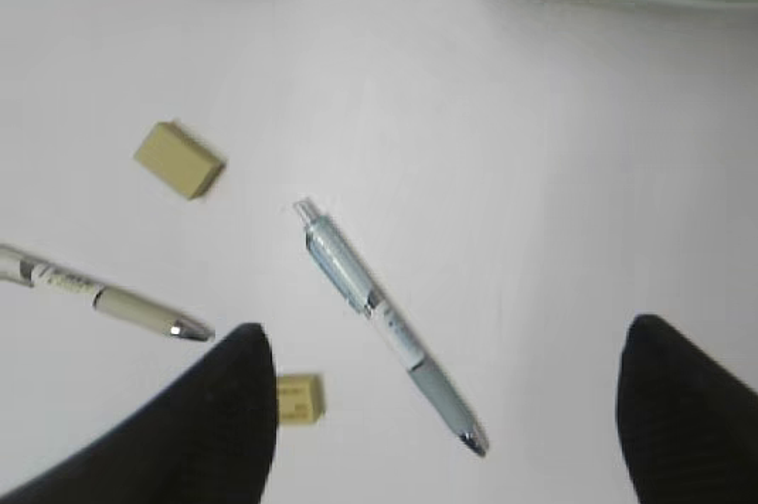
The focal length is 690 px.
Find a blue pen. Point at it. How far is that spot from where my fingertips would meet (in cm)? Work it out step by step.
Where the fingertips would meet: pixel (449, 371), depth ≈ 12.1 cm
Blue pen: pixel (390, 323), depth ≈ 32.1 cm
Ahead = object depth - fingertip depth = 32.1 - 12.1 = 20.0 cm
Right of the fingertips ≈ -2.9 cm
Down from the fingertips ≈ 2.0 cm
Total distance = √(ahead² + right² + down²) = √(20.0² + (-2.9)² + 2.0²) = 20.3 cm
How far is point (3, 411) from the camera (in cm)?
35.1
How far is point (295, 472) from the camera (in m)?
0.343
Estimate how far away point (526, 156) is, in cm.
30.6
